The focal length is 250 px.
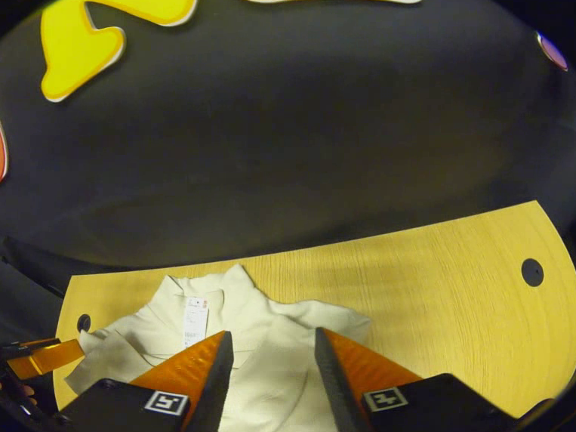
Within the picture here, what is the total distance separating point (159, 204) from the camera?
0.304 meters

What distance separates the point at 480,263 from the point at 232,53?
423 mm

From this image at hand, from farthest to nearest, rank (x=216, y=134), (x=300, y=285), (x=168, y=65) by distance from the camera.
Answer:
(x=300, y=285) → (x=216, y=134) → (x=168, y=65)

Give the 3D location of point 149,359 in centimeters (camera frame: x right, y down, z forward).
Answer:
(-20.7, 24.2, 25.8)

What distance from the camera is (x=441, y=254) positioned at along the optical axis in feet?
1.003

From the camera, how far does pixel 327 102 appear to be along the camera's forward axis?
0.209 metres

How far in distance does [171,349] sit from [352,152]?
38.2cm

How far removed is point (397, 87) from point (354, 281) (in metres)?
0.276

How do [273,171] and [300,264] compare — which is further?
[300,264]

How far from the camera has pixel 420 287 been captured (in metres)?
0.279

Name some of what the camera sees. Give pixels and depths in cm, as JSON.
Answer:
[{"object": "table", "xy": [430, 294], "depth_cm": 26.8}]

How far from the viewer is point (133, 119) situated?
0.204m

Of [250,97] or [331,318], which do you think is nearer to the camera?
[250,97]

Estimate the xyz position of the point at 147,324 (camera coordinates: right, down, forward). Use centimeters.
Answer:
(-22.4, 19.4, 30.4)

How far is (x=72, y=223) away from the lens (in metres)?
0.295

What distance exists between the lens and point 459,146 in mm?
247

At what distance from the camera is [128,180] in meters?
0.263

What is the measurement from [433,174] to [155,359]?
1.641ft
